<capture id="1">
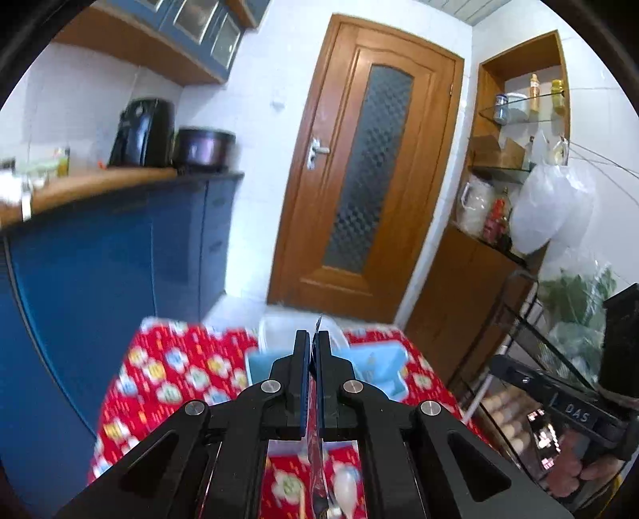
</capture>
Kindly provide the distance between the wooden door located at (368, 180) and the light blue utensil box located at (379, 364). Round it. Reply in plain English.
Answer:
The distance separating the wooden door located at (368, 180) and the light blue utensil box located at (379, 364) is roughly 1.19 meters.
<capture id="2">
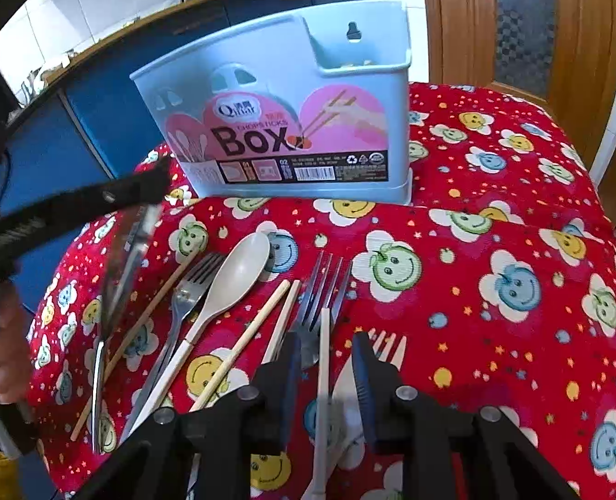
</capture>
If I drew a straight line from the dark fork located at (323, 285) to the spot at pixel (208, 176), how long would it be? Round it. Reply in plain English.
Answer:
The straight-line distance between the dark fork located at (323, 285) and the spot at pixel (208, 176) is 0.13 meters.
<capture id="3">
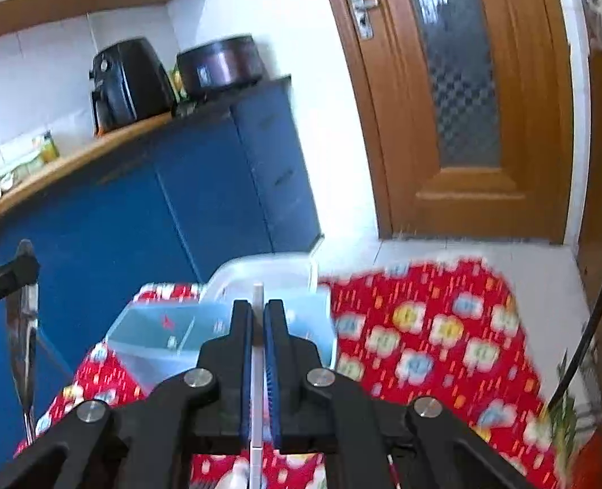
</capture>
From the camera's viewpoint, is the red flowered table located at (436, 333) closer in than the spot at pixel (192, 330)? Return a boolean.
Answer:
False
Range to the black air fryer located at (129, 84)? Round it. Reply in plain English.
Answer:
The camera sees the black air fryer located at (129, 84) at a depth of 0.87 meters.
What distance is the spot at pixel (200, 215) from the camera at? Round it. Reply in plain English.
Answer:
From the viewpoint of this photo, the spot at pixel (200, 215) is 0.97 meters away.
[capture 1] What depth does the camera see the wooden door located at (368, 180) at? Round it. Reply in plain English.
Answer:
The distance between the lens and the wooden door located at (368, 180) is 1.28 meters.
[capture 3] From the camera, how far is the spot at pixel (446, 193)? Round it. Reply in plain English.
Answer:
The z-distance from the camera to the spot at pixel (446, 193) is 1.33 meters.
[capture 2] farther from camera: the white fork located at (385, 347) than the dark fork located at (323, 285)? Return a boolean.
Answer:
False
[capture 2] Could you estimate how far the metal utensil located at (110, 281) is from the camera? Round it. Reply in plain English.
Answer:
The distance between the lens and the metal utensil located at (110, 281) is 0.13 meters.
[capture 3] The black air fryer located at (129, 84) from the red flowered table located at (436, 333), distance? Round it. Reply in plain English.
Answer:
The 3D distance between the black air fryer located at (129, 84) and the red flowered table located at (436, 333) comes to 1.01 meters.
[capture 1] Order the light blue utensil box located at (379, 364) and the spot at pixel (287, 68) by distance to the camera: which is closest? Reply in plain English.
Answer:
Of the light blue utensil box located at (379, 364) and the spot at pixel (287, 68), the shallower in depth is the light blue utensil box located at (379, 364).
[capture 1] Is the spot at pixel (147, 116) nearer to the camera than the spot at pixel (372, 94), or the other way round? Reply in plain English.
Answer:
Between the spot at pixel (147, 116) and the spot at pixel (372, 94), the nearer to the camera turns out to be the spot at pixel (147, 116).
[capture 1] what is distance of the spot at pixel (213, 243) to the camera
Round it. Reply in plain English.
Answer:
The depth of the spot at pixel (213, 243) is 1.17 meters.
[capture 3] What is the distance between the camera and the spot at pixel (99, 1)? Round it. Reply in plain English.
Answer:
The estimated depth of the spot at pixel (99, 1) from the camera is 0.89 meters.
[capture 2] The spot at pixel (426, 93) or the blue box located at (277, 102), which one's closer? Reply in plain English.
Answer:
Between the blue box located at (277, 102) and the spot at pixel (426, 93), the one more in the foreground is the blue box located at (277, 102).
